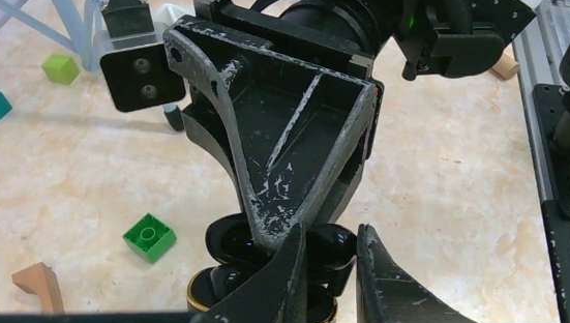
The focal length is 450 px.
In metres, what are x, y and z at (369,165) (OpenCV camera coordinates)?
(0.093, 0.004, 0.480)

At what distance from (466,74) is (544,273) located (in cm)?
23.0

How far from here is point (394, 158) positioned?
484mm

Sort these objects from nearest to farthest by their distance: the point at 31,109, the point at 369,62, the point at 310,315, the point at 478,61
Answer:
the point at 310,315, the point at 369,62, the point at 478,61, the point at 31,109

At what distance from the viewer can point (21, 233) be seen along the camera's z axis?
450 millimetres

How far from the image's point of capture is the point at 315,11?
23.5 centimetres

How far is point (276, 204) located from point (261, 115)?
4.7 cm

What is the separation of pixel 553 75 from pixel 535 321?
34.9 centimetres

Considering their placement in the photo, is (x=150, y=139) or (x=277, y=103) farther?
(x=150, y=139)

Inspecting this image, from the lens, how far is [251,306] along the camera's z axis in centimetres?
8.2

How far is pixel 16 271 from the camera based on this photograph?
42.4 cm

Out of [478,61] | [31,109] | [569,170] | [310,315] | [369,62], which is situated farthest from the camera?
[31,109]

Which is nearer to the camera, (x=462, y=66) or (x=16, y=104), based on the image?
(x=462, y=66)

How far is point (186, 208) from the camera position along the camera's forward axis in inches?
18.00

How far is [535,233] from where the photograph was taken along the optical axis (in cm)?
41.6

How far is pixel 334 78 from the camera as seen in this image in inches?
7.31

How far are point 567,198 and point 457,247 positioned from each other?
133 millimetres

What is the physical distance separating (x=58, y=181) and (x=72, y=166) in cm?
2.2

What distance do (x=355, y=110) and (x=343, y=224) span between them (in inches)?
10.79

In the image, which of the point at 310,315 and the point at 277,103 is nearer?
the point at 310,315

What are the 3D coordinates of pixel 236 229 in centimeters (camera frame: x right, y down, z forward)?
(-1.8, 2.5, 16.9)

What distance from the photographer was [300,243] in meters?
0.124

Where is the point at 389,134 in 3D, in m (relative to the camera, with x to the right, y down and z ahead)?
(0.121, -0.031, 0.507)
